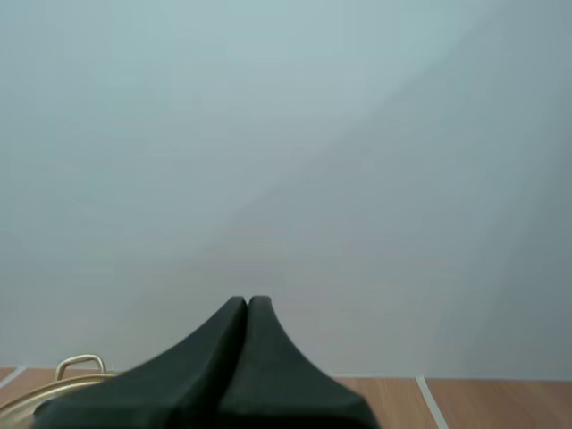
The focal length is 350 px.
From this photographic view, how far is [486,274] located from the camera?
476mm

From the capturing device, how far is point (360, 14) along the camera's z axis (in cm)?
42.0

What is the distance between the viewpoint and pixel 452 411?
1.450ft

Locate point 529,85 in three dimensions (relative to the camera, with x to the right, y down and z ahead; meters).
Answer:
(0.299, -0.165, 0.425)

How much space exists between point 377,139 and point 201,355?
0.420 m

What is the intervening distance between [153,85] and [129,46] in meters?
0.056

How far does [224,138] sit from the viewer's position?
45.9cm

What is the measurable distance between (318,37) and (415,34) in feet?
0.388

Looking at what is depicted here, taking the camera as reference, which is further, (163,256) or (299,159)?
(163,256)

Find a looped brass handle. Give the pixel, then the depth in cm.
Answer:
[79,359], 41.8 cm

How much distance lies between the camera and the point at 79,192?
19.23 inches

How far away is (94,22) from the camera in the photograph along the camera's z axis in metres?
0.439

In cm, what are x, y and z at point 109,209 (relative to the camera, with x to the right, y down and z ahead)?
(-25.5, -1.2, 49.1)

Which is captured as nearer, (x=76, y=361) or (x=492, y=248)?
(x=76, y=361)

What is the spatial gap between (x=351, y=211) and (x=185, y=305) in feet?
0.919

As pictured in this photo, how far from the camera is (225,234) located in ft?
1.600

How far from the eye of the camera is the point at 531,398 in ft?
1.520

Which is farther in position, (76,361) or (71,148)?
(71,148)
